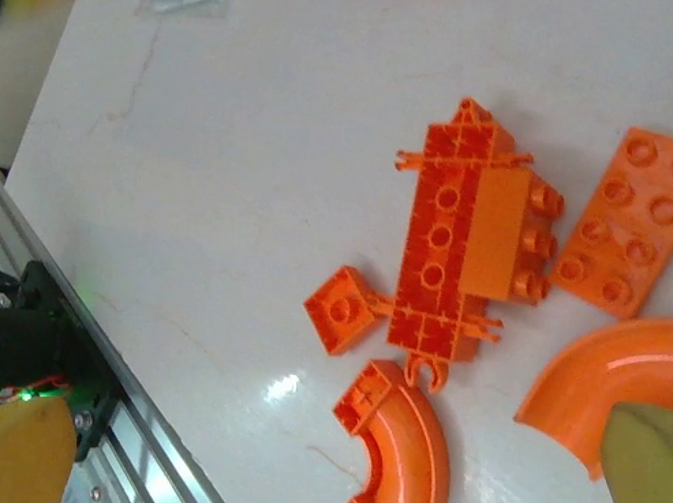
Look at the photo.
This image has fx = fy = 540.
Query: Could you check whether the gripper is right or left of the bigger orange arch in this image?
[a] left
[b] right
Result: [a]
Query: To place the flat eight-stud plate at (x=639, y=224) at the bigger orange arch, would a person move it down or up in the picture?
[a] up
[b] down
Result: [b]
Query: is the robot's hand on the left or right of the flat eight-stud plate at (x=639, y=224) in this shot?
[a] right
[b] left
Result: [b]
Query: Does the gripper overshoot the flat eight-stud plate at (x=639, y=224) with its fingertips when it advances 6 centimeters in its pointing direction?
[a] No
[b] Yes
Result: [a]
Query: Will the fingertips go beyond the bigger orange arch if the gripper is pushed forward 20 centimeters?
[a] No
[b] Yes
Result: [b]
